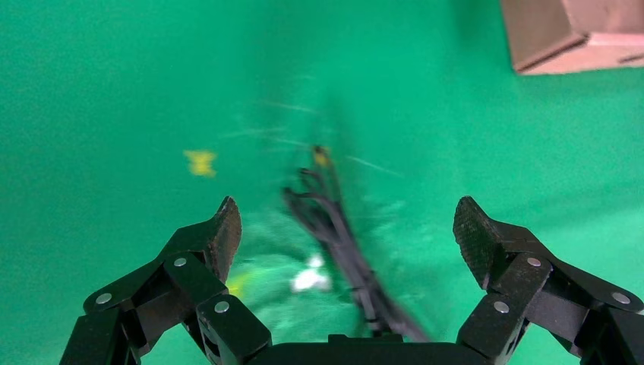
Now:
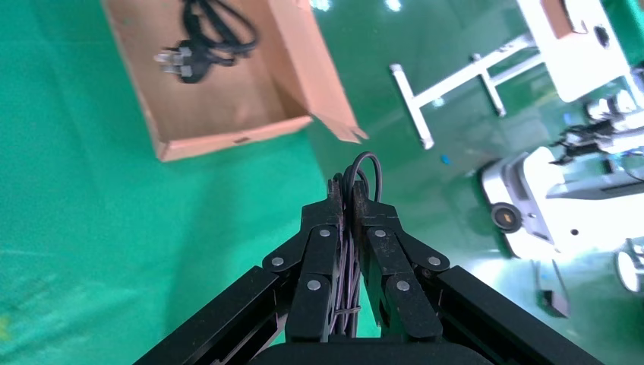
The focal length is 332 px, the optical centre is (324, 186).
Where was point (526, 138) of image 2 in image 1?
out of view
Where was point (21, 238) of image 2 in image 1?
[373, 145]
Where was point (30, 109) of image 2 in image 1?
out of view
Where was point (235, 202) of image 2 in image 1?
[594, 152]
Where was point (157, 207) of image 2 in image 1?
[508, 138]
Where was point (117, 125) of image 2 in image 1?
[473, 11]
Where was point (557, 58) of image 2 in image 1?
out of view
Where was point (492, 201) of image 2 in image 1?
out of view
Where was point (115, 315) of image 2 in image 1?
[458, 277]
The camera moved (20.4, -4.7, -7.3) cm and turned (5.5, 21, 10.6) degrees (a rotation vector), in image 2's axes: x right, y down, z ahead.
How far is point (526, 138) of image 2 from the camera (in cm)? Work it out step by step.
Match in image 1: out of view, so can't triangulate
Depth by eye ≈ 238.3 cm
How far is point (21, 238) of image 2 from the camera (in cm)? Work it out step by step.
Match in image 1: (373, 145)
Lens distortion: small
With the camera's turn undone = (373, 145) rotated by (-5.5, -21, -10.6) degrees = (245, 180)
Disparity in x = 245 − 21 = 224 px
Pixels from centre = 245 − 324 = -79 px
Depth = (focal length × move right − pixels from centre × move ahead) / disparity = (332 × 20.4 − (-79) × (-7.3)) / 224 = (6772.8 − 576.7) / 224 = 6196.1 / 224 = 27.7 cm
